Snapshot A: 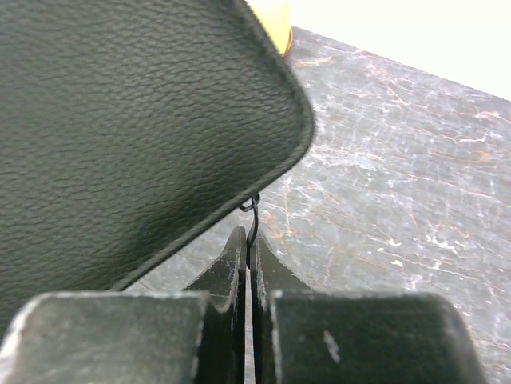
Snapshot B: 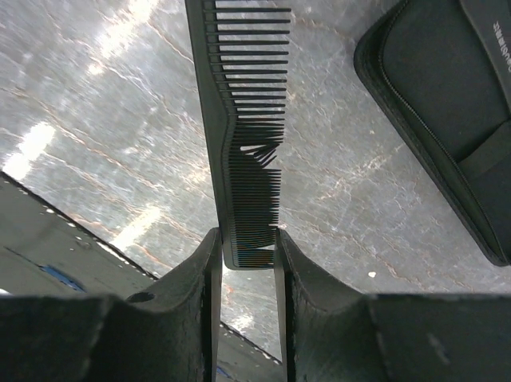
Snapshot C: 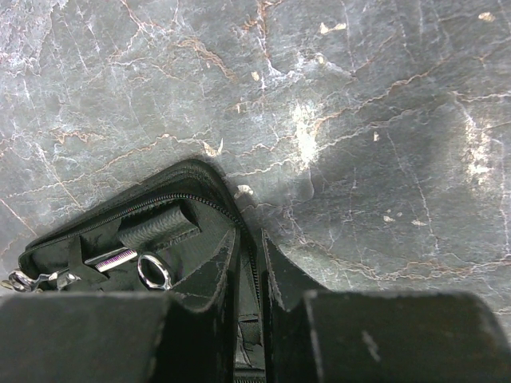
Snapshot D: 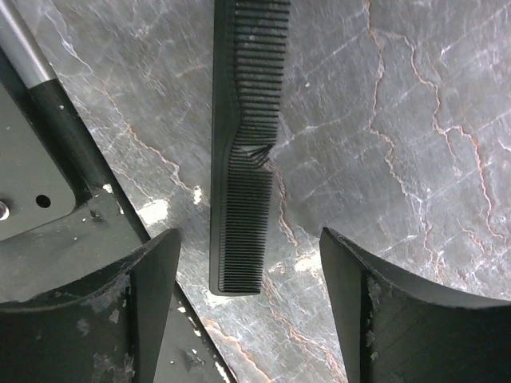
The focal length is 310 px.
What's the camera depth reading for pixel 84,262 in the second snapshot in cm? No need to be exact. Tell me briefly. Estimated at 27 centimetres.
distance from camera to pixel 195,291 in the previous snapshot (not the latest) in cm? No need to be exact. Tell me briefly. 8 centimetres or so.
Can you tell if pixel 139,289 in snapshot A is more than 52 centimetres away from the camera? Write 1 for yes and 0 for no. 0
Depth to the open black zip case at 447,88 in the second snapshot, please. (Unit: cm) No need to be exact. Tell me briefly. That's 18 centimetres.
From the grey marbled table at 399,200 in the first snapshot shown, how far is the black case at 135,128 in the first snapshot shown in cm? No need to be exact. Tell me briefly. It comes to 36 centimetres.
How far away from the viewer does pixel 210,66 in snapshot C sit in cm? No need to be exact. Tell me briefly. 14 centimetres or so.
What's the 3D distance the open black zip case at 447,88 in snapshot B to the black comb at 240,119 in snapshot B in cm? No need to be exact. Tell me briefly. Roughly 14 centimetres in a straight line.
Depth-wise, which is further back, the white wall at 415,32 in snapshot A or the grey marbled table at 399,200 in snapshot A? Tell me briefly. The white wall is the farther one.
